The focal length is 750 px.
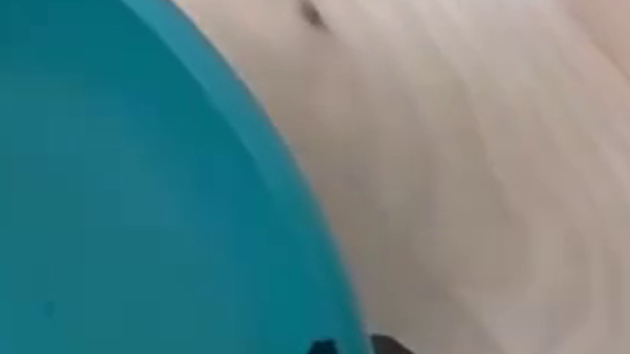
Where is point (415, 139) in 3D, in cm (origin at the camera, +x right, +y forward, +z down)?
(1.9, 14.5, -0.7)

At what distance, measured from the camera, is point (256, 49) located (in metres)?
0.152

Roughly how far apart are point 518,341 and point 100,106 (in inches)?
3.49

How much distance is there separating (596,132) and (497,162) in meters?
0.018

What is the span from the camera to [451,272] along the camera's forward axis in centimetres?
14.5

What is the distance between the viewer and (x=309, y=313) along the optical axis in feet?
0.347

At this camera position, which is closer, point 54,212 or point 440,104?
point 54,212

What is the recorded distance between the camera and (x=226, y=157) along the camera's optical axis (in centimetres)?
10.5

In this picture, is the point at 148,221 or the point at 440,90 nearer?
the point at 148,221

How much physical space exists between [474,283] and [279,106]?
5.2 cm

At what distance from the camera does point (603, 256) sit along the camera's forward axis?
137mm

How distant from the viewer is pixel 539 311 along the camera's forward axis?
0.463 ft

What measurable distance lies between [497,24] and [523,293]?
0.050 m

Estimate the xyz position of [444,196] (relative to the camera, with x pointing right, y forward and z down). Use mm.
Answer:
(25, 144, 4)

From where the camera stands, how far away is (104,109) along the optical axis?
0.361ft

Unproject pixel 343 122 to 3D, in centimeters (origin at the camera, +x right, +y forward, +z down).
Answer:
(0.5, 14.8, -1.0)

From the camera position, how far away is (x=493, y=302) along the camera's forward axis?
143 mm

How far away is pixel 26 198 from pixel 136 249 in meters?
0.020

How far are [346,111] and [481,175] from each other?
0.095 feet

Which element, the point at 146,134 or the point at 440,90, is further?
the point at 440,90

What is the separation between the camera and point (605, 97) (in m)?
0.135
